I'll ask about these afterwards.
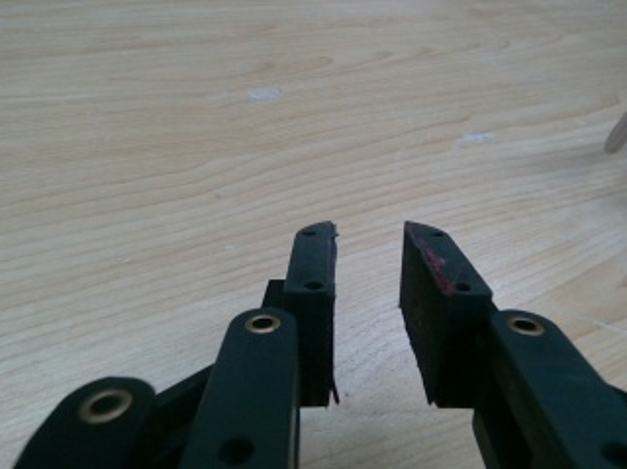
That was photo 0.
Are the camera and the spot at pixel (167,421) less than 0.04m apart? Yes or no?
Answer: no
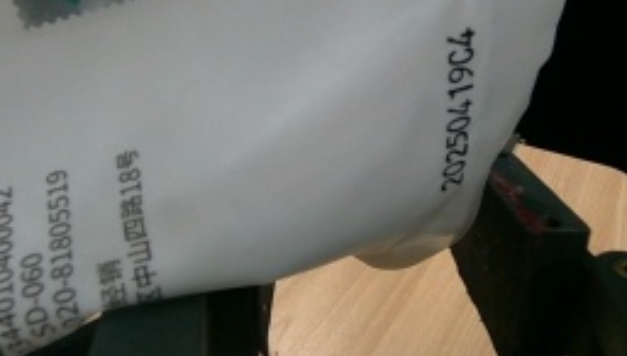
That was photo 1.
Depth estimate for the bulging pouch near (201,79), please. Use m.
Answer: 0.062m
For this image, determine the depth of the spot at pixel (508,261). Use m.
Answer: 0.077m
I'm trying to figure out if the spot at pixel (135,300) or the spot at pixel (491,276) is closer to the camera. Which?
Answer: the spot at pixel (135,300)
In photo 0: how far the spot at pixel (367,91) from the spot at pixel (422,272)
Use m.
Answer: 0.205m
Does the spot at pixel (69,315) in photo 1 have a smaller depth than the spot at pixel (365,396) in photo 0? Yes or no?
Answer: yes
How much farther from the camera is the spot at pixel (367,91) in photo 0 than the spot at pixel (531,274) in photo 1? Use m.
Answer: 0.195m
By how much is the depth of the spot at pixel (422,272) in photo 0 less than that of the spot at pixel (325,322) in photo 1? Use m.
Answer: 0.165m
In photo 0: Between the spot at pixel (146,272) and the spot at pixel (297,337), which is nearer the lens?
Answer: the spot at pixel (297,337)
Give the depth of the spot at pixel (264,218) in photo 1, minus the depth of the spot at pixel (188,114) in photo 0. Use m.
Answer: -0.170m
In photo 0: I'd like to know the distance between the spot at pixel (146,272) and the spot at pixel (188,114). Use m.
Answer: 0.109m
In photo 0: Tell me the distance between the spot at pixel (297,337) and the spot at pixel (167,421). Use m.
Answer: 0.023m
